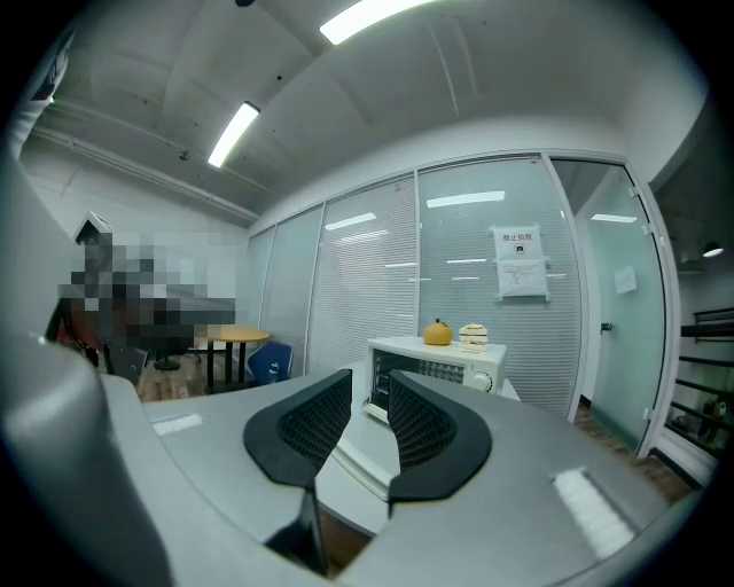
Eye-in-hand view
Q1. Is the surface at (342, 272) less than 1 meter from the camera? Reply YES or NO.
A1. NO

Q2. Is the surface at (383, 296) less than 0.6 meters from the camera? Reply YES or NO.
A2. NO

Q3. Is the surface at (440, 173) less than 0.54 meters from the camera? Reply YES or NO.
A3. NO

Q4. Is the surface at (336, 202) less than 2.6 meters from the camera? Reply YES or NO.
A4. YES

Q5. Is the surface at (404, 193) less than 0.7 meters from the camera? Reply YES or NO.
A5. NO

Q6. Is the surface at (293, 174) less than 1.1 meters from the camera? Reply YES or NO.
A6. NO

